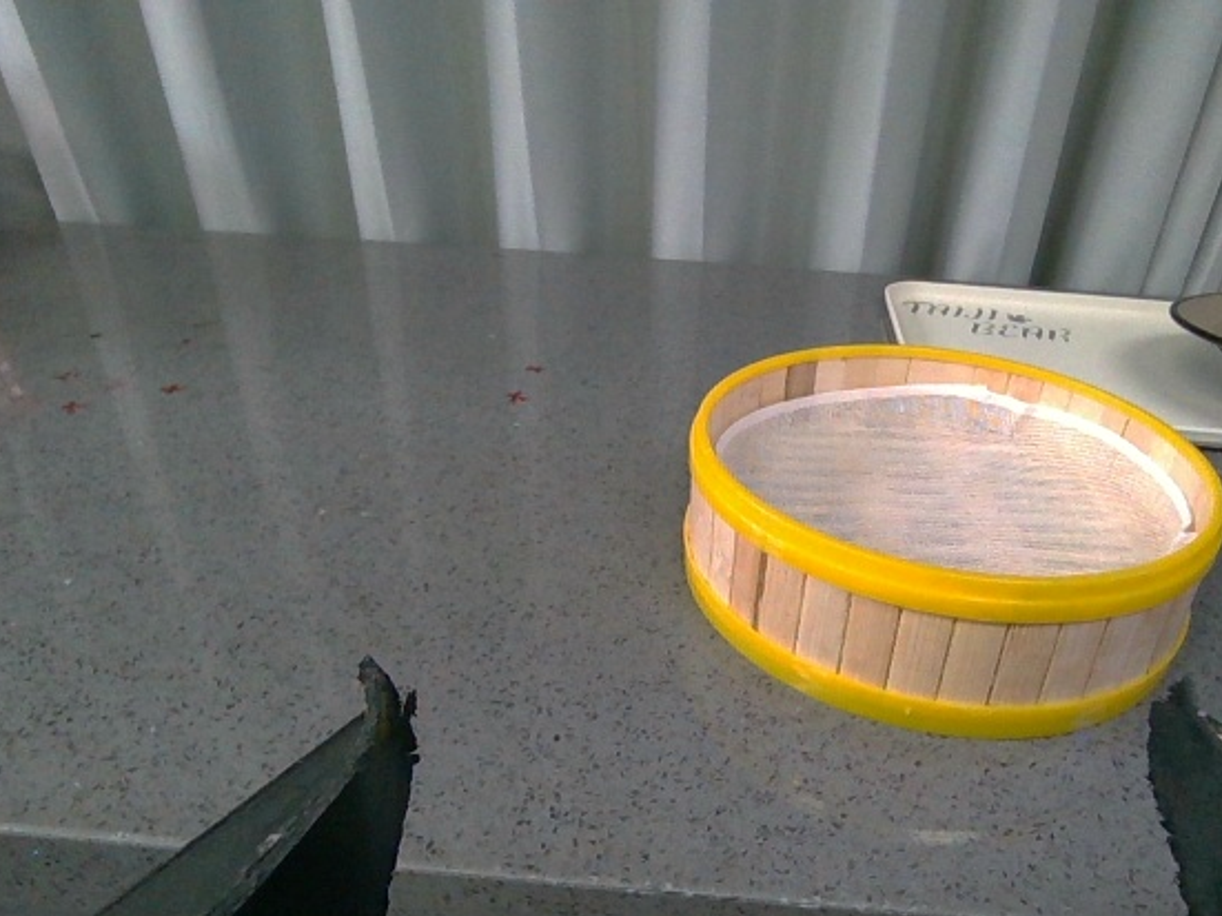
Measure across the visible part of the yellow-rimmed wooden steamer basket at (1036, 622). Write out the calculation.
Actual size ≈ 18.6 cm
Edges: (691, 495), (1197, 587)
Size in the image = √((1197 - 691)² + (587 - 495)²) = 514 px
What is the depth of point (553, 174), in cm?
78.1
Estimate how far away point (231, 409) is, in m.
0.516
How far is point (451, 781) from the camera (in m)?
0.285
